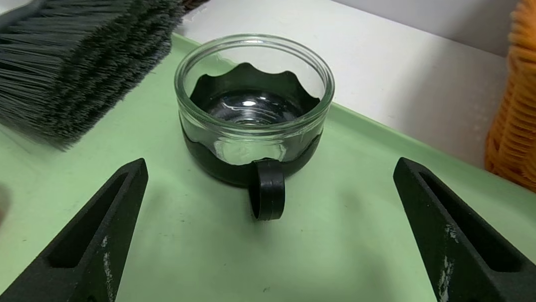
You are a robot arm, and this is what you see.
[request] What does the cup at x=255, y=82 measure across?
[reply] 8.2 centimeters.
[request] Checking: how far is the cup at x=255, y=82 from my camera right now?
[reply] 19.3 centimeters.
